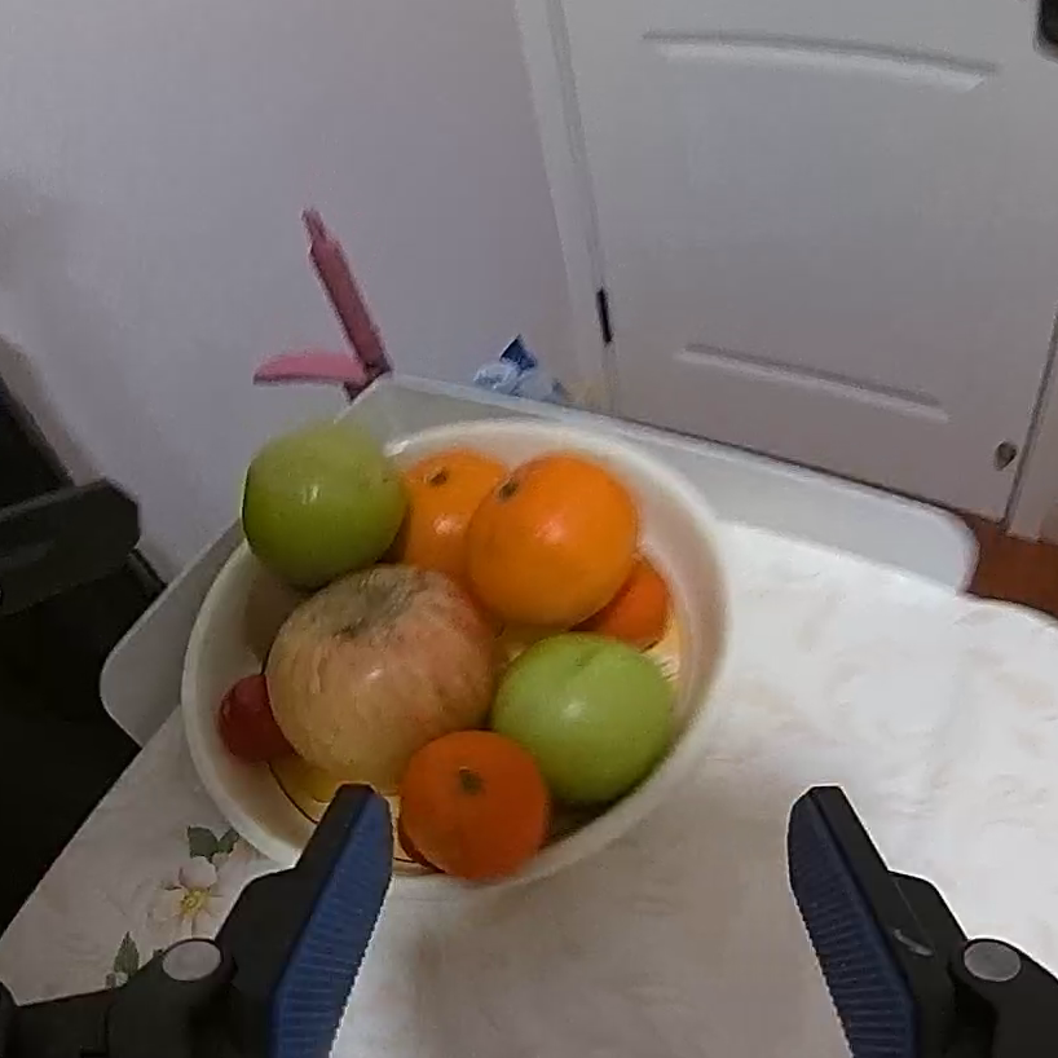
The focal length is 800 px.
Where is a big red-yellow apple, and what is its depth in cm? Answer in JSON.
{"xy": [377, 673], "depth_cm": 21.0}
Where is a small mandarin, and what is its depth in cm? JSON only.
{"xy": [474, 802], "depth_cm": 19.1}
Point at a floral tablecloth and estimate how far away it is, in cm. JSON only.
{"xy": [1036, 821], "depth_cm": 21.9}
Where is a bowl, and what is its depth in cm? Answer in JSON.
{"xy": [706, 615], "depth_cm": 26.4}
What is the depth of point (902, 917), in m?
0.081
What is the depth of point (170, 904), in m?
0.238
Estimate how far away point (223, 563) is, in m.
0.304
